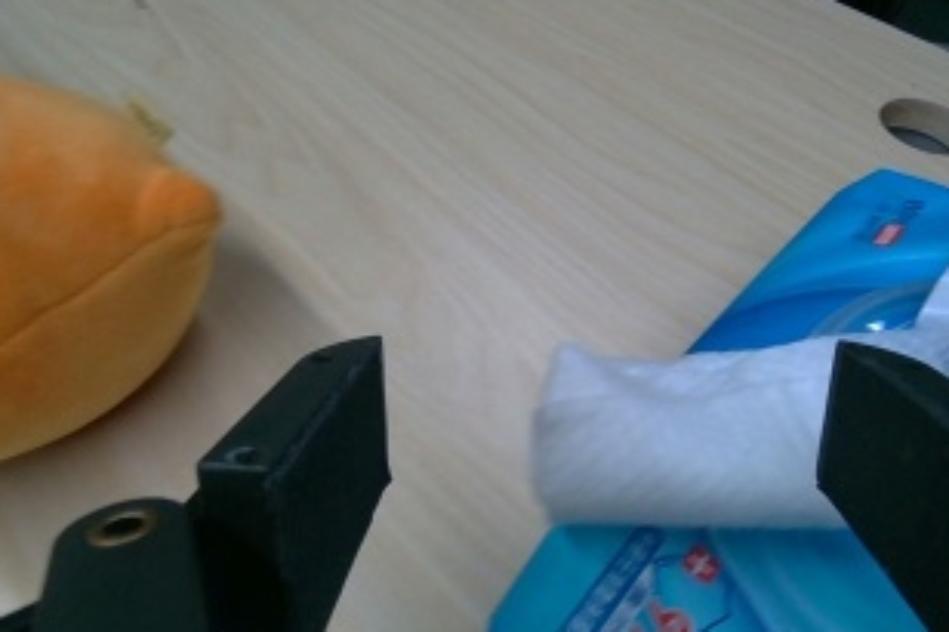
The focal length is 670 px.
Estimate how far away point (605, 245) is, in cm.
27.5
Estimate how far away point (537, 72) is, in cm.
35.5
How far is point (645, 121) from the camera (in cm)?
33.2
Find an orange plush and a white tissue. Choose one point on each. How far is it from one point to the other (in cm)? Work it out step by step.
Orange plush: pixel (50, 229), depth ≈ 16.0 cm
White tissue: pixel (676, 442), depth ≈ 14.1 cm
Gap in the image plane ≈ 15.4 cm
Depth gap = 16.0 - 14.1 = 1.9 cm
Straight-line distance = sqrt(gap in the image plane^2 + depth gap^2) = sqrt(15.4^2 + 1.9^2) = 15.5 cm
